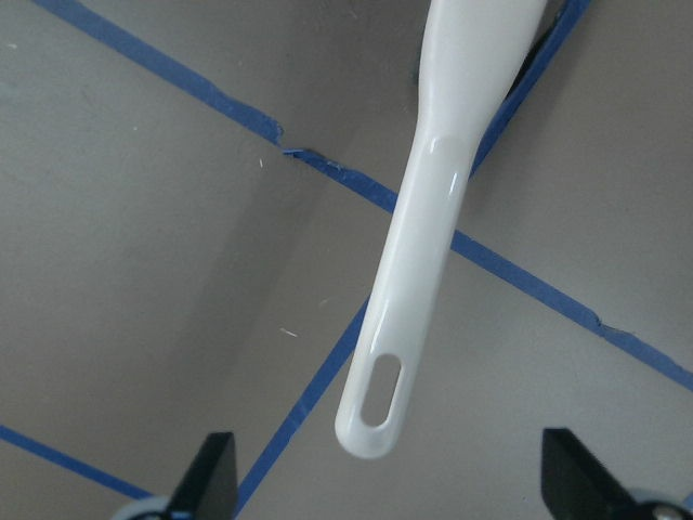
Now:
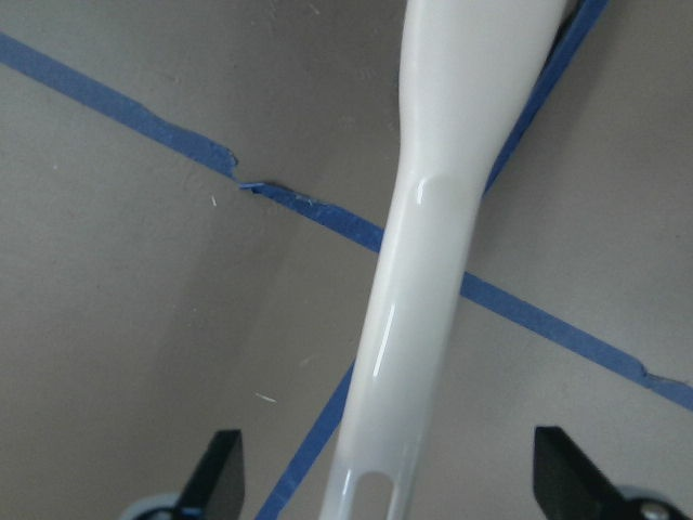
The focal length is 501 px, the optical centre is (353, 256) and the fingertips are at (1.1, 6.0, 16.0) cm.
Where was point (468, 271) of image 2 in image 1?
[460, 229]
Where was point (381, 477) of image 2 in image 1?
[392, 358]
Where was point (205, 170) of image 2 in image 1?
[256, 137]
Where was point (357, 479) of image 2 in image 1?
[374, 360]
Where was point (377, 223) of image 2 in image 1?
[390, 188]
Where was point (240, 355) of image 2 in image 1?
[271, 295]
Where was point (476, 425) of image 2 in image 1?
[461, 364]
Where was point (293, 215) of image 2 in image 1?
[324, 177]
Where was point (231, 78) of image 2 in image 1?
[283, 64]
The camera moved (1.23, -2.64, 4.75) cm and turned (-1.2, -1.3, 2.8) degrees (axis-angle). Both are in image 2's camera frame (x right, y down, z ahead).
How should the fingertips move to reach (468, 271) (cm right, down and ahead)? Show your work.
Match in image 1: (460, 229)
Lens distortion: small
With the camera's turn undone = (460, 229) rotated by (1.2, 1.3, -2.8) degrees = (470, 213)
Shift in y = 213 - 271 = -58 px
Pixels from centre = 213 - 256 = -43 px
Depth = (focal length × move down - pixels from centre × move ahead) / shift = (501 × (-2.64) - (-43) × 4.75) / (-58) = (-1322.64 - (-204.25)) / (-58) = -1118.39 / (-58) = 19.3 cm
Right of the camera = (x - centre x) × depth / focal length = (468 - 353) × 19.3 / 501 = 4.4 cm
Down from the camera = (y - centre y) × depth / focal length = (271 - 256) × 19.3 / 501 = 0.6 cm
From the fingertips = (right, down, depth) - fingertips = (4.4, 0.6, 19.3) - (1.1, 6.0, 16.0) = (3.3, -5.4, 3.3) cm
If I closed now, would that point be between the fingertips? no
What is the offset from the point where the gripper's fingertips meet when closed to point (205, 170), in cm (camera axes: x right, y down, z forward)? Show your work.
Match in image 1: (256, 137)
Lens distortion: small
With the camera's turn undone = (256, 137) rotated by (1.2, 1.3, -2.8) degrees = (261, 131)
Shift in x = 261 - 205 = 56 px
Pixels from centre = 261 - 353 = -92 px
Depth = (focal length × move right - pixels from centre × move ahead) / shift = (501 × 1.23 - (-92) × 4.75) / 56 = (616.23 - (-437)) / 56 = 1053.23 / 56 = 18.8 cm
Right of the camera = (x - centre x) × depth / focal length = (205 - 353) × 18.8 / 501 = -5.6 cm
Down from the camera = (y - centre y) × depth / focal length = (170 - 256) × 18.8 / 501 = -3.2 cm
From the fingertips = (right, down, depth) - fingertips = (-5.6, -3.2, 18.8) - (1.1, 6.0, 16.0) = (-6.7, -9.2, 2.8) cm
If I closed now, would that point be between the fingertips? no
